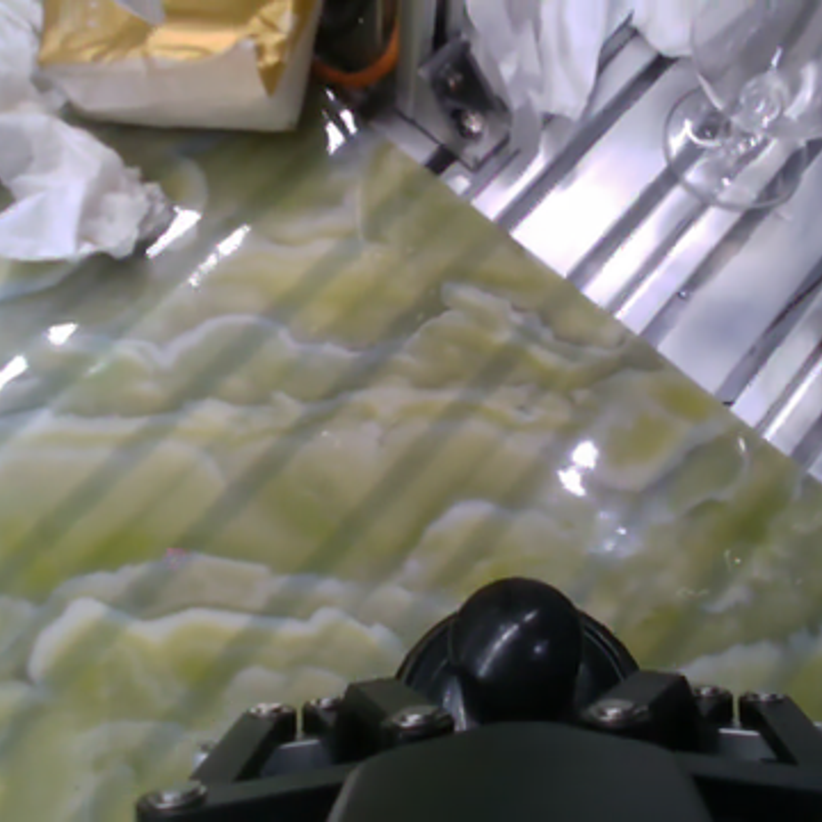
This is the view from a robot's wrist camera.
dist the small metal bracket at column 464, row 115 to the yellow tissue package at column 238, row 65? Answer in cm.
9.8

